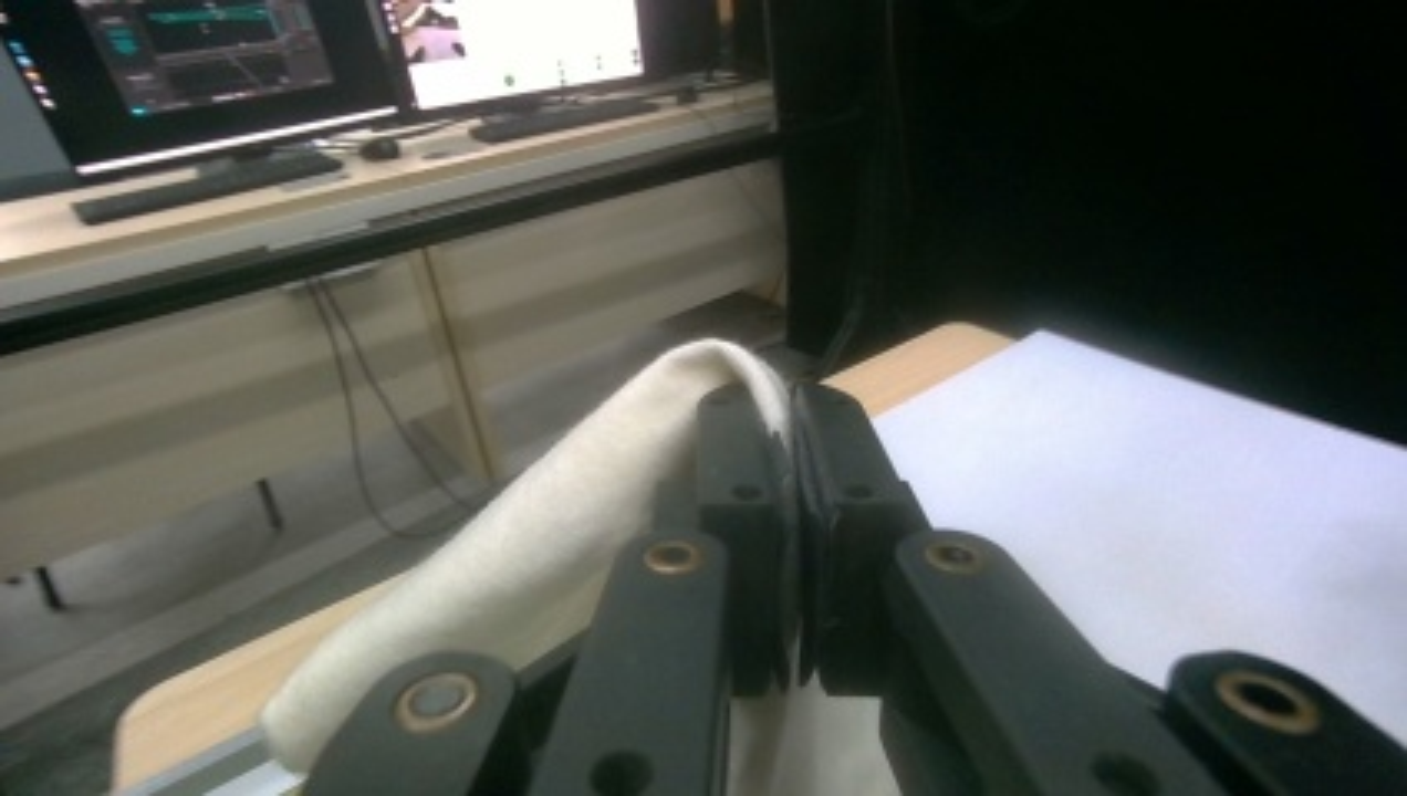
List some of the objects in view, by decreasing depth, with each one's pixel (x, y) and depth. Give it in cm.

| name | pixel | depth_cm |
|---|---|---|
| black keyboard | [549, 121] | 158.7 |
| black computer mouse | [376, 150] | 144.2 |
| black keyboard | [260, 174] | 131.3 |
| black computer monitor | [124, 87] | 126.6 |

